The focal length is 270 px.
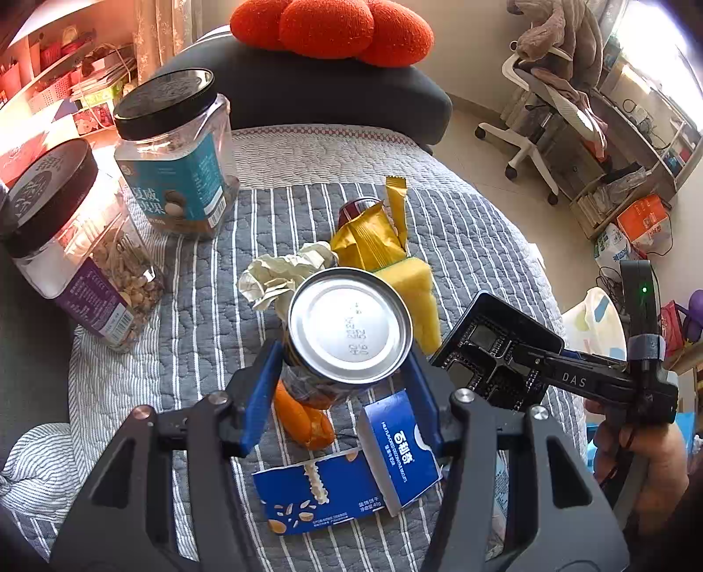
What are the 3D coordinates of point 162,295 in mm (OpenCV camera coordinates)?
(-166, 16, 215)

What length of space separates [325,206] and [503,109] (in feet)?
5.547

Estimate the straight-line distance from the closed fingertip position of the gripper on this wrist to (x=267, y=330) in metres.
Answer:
0.110

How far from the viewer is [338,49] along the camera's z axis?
0.256 metres

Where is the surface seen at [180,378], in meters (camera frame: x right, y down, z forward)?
(-0.131, 0.081, 0.184)

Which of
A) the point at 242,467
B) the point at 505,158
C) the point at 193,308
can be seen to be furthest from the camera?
the point at 505,158

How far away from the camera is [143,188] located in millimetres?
174

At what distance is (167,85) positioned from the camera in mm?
139

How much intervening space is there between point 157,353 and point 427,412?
218mm

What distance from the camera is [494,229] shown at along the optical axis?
0.342 m

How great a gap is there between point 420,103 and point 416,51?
0.105m

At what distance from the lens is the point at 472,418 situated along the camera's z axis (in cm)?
6.2

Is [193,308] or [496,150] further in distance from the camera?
[496,150]

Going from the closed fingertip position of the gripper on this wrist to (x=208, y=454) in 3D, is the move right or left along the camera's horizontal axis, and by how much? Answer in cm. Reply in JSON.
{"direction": "left", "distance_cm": 3.1}

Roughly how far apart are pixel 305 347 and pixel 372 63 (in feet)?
1.338

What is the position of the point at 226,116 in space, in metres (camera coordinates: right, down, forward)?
(-0.097, -0.139, 0.187)

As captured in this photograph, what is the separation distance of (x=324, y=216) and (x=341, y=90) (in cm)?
21.9

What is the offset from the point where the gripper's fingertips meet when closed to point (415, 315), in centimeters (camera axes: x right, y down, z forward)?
(5.7, -0.7, 6.7)

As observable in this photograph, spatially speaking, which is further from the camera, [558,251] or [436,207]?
[558,251]

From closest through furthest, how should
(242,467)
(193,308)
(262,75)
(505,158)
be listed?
(242,467) → (193,308) → (262,75) → (505,158)

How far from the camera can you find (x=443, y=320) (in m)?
0.260

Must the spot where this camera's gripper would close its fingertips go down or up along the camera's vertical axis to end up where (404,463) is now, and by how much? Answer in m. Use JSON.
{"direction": "down", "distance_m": 0.095}

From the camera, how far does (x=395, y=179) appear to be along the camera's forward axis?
22.4 cm

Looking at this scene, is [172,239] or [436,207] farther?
[436,207]

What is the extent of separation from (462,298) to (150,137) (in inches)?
12.72

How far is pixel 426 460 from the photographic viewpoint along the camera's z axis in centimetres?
16.4

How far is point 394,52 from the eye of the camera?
0.267m
